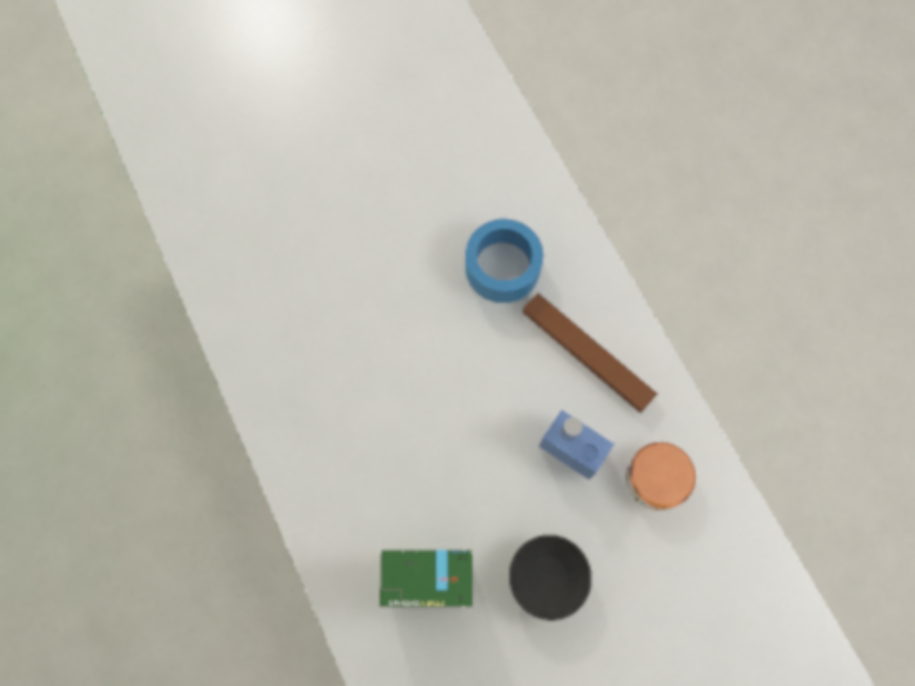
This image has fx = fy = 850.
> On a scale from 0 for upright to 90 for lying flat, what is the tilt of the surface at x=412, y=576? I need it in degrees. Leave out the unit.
90
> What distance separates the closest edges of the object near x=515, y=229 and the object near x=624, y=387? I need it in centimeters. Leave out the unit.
1.1
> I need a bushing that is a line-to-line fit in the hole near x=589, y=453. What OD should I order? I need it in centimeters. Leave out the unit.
2.2
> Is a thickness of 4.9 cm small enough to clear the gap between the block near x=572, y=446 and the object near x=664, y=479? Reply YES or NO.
NO
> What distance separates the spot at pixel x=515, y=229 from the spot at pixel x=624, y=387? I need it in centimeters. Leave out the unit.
25.9
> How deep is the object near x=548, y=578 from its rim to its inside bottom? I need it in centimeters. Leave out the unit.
3.3
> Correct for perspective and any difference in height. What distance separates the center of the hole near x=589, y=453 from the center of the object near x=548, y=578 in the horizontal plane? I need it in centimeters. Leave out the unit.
15.6
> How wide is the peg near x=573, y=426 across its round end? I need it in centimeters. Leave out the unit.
2.2
